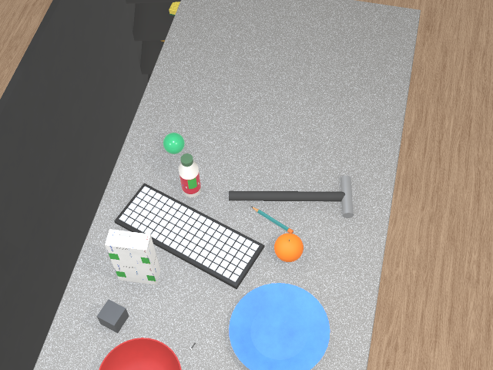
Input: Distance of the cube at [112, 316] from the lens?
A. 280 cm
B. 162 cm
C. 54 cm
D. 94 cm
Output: B
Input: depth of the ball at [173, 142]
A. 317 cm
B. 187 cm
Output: B
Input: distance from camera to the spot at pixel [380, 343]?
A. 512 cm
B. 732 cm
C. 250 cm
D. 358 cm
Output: C
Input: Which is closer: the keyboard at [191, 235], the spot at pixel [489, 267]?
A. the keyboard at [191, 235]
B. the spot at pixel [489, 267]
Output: A
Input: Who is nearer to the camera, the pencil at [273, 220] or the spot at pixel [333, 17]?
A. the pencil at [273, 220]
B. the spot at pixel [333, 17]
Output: A
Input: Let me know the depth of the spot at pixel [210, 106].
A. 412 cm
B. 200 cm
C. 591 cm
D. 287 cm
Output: B
